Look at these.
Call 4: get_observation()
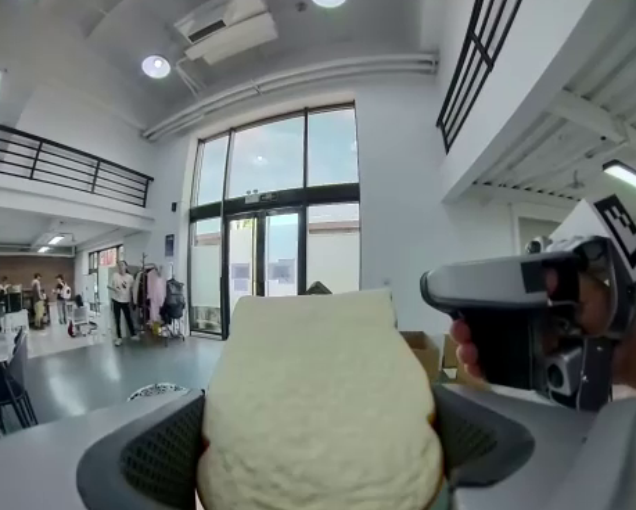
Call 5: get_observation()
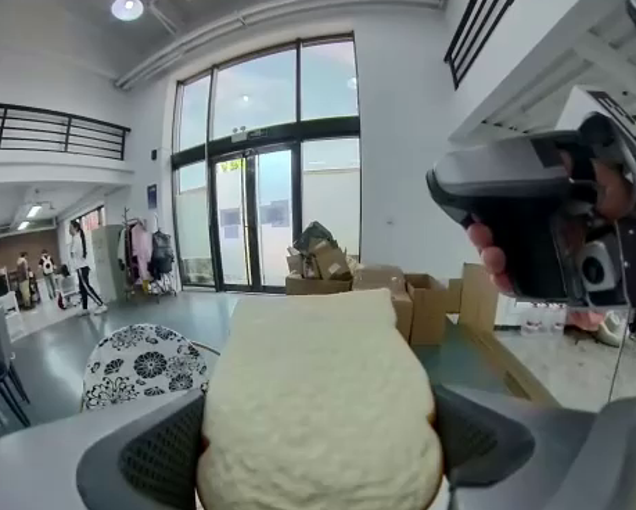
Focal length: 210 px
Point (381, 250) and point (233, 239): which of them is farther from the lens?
point (233, 239)
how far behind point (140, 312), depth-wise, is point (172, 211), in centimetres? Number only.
101
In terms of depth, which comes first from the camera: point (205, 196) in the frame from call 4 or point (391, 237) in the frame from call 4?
point (391, 237) in the frame from call 4
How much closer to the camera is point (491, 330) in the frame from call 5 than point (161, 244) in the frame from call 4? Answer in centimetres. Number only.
168
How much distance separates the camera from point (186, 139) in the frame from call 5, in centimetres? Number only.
353
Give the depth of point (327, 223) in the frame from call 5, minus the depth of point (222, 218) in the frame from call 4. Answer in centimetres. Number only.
-69
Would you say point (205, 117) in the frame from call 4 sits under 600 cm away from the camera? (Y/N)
Y.
